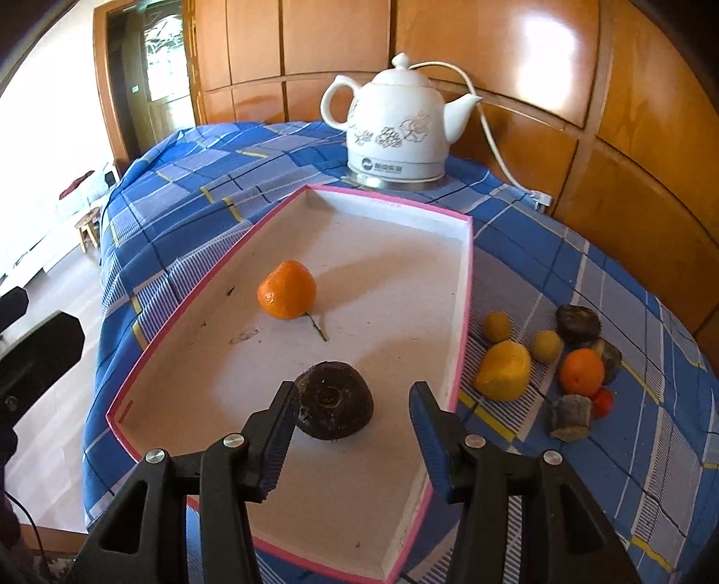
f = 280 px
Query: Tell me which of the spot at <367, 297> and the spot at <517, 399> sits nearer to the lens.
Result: spot at <517, 399>
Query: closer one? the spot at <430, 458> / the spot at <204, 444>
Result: spot at <430, 458>
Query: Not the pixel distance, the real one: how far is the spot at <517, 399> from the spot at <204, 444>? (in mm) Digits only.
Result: 214
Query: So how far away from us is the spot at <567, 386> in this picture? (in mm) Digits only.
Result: 160
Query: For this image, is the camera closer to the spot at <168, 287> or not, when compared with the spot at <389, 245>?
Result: Yep.
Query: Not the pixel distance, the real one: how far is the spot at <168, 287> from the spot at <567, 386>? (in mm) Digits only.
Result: 344
